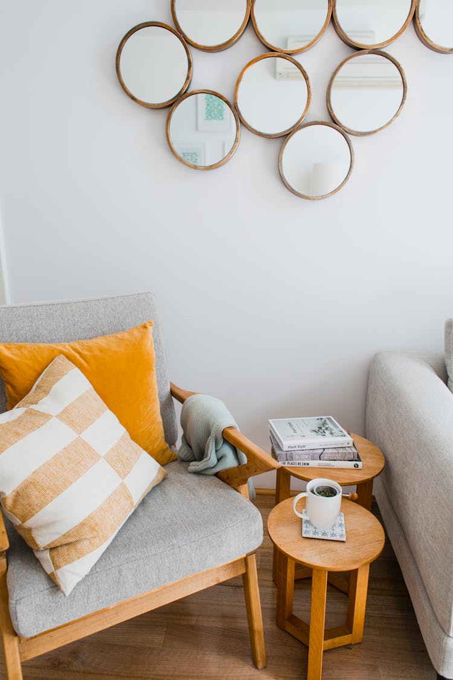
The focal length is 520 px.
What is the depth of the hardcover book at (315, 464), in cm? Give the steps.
Edge pixels: (278, 463), (362, 465)
True size ≈ 24.1 cm
Size in pixels = √((362 − 278)² + (465 − 463)²) = 84 px
Depth = focal length × true size / size in pixels = 520 × 24.1 / 84 = 149.2 cm
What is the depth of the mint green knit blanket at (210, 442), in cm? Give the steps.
Edge pixels: (211, 395), (211, 475)
True size ≈ 22.1 cm
Size in pixels = 475 − 395 = 80 px
Depth = focal length × true size / size in pixels = 520 × 22.1 / 80 = 143.7 cm
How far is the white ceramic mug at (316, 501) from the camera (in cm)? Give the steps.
Edge pixels: (319, 478), (319, 529)
True size ≈ 12.6 cm
Size in pixels = 529 − 478 = 51 px
Depth = focal length × true size / size in pixels = 520 × 12.6 / 51 = 128.5 cm
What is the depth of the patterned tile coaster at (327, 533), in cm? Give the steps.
Edge pixels: (301, 525), (345, 527)
True size ≈ 10.9 cm
Size in pixels = √((345 − 301)² + (527 − 525)²) = 44 px
Depth = focal length × true size / size in pixels = 520 × 10.9 / 44 = 128.8 cm
